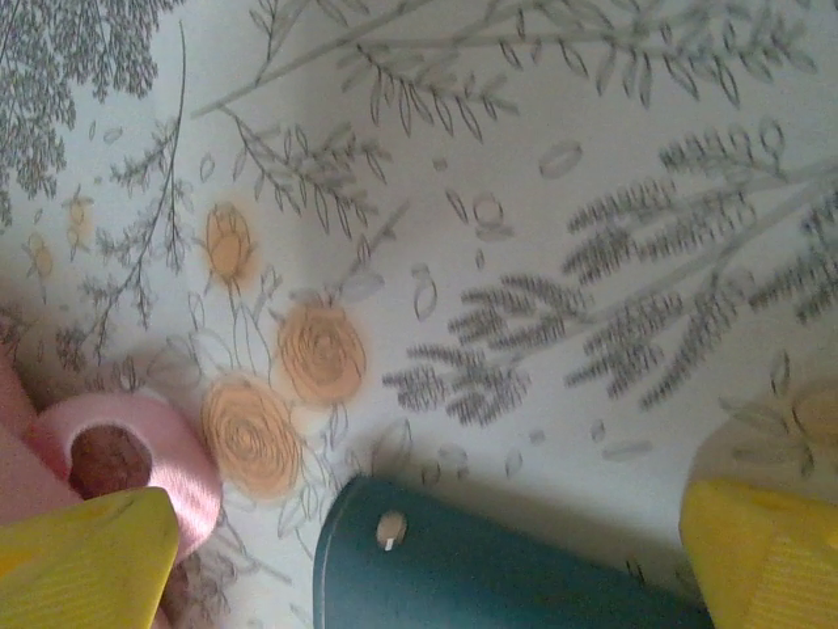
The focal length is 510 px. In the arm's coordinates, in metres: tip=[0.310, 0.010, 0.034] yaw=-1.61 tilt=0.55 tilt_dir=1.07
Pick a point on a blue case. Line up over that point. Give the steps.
Blue case: pixel (461, 573)
Going straight down, the gripper lands at: (479, 454)
Offset right in the image ≈ 0.001 m
Offset up in the image ≈ -0.022 m
Image right, in the arm's axes = (cos(yaw), sin(yaw)) = (cos(-1.61), sin(-1.61)) = (-0.039, -0.999)
Image up, in the arm's axes = (-sin(yaw), cos(yaw)) = (0.999, -0.039)
Move = offset right × image right + offset up × image up = 0.001 × (-0.039, -0.999) + (-0.022) × (0.999, -0.039) = (-0.022, 0.000) m
Goal = tip + move = (0.310, 0.010) + (-0.022, 0.000) = (0.288, 0.010) m
Distance to move = √((-0.022)² + 0.000²) = 0.022 m
Lined up already (within 0.02 m)? 0.022 ≥ 0.02, so no
